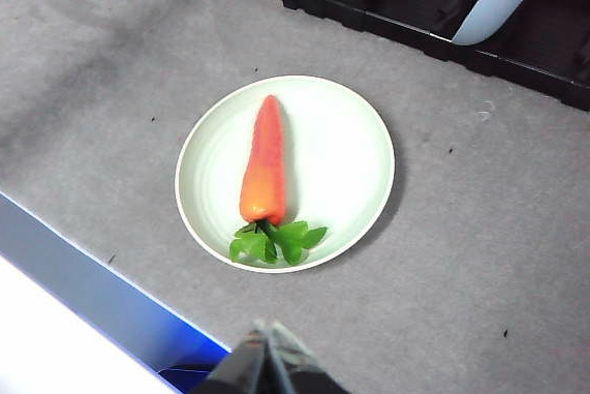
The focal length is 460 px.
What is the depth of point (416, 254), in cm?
39.0
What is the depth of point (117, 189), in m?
0.469
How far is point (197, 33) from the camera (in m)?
0.523
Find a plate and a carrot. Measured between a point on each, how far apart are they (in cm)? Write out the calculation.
Plate: at (338, 145), depth ≈ 43.5 cm
Carrot: at (262, 188), depth ≈ 39.3 cm
Offset in the image plane ≈ 8.4 cm
Depth offset = 43.5 - 39.3 = 4.2 cm
Total distance = √(offset in the image plane² + depth offset²) = √(8.4² + 4.2²) = 9.4 cm
